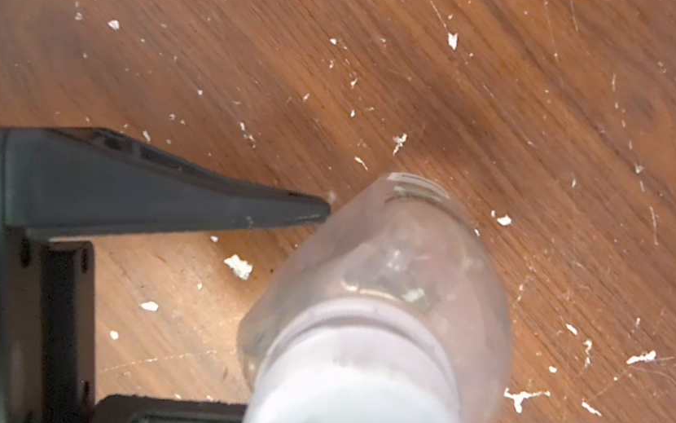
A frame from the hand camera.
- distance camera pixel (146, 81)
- Close to 261 mm.
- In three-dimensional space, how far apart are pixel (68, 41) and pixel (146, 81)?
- That's roughly 43 mm.
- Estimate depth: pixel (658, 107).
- The camera is 240 mm from pixel (658, 107).
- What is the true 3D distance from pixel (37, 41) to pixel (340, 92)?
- Looks like 151 mm.
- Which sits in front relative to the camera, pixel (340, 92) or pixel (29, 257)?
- The closer one is pixel (29, 257).
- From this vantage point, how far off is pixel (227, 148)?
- That's 261 mm.
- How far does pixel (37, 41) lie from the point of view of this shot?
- It's roughly 264 mm from the lens.
